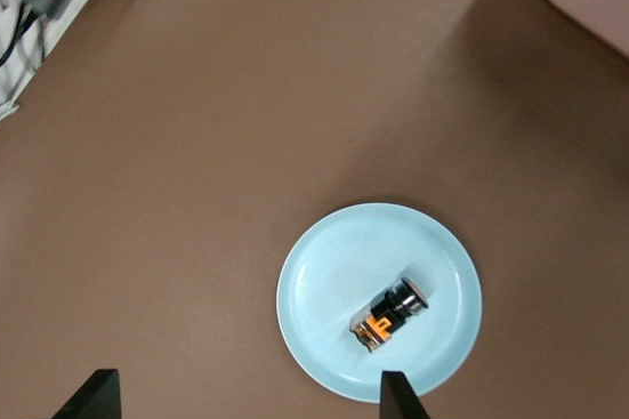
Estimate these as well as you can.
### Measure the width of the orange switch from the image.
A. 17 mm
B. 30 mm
B.

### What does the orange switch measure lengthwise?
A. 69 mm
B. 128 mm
A.

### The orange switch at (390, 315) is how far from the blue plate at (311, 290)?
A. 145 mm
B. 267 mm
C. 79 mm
C.

